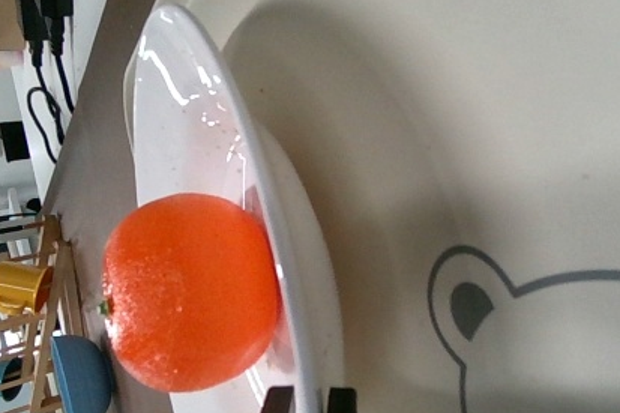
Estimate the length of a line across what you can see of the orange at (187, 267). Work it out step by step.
True size ≈ 6.8 cm
Endpoints: (180, 194), (201, 388)
Size in the image = sqrt((201 - 180)^2 + (388 - 194)^2) = 195 px
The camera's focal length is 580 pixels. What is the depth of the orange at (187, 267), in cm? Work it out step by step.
Distance from the camera = focal length * true size / size in the image = 580 * 6.8 / 195 = 20.2 cm
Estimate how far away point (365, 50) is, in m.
0.175
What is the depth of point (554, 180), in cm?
12.7
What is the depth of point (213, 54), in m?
0.157
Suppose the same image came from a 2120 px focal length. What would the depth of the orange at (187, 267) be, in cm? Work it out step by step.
Distance from the camera = focal length * true size / size in the image = 2120 * 6.8 / 195 = 73.9 cm
